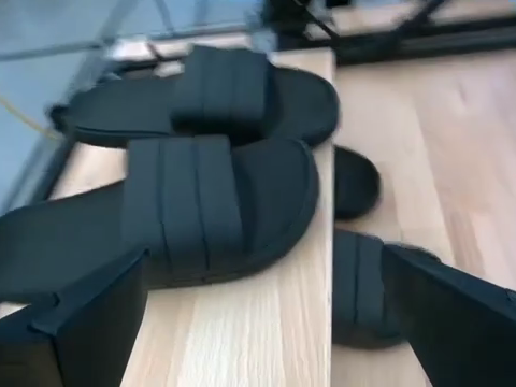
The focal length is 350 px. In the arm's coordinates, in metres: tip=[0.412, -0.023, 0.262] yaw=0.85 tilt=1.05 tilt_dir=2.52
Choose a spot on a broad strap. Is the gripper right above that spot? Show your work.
Broad strap: pixel (180, 205)
Where the gripper would land: (286, 360)
Error right in the image ≈ -0.056 m
Error up in the image ≈ 0.082 m
Image right, in the arm's axes = (cos(yaw), sin(yaw)) = (cos(0.85), sin(0.85)) = (0.660, 0.751)
Image up, in the arm's axes = (-sin(yaw), cos(yaw)) = (-0.751, 0.660)
Move = error right × image right + error up × image up = -0.056 × (0.660, 0.751) + 0.082 × (-0.751, 0.660) = (-0.099, 0.012) m
New position = tip + move = (0.412, -0.023) + (-0.099, 0.012) = (0.313, -0.011) m
Distance to move = √((-0.099)² + 0.012²) = 0.100 m
Lined up (within 0.02 m)? 0.100 ≥ 0.02, so no
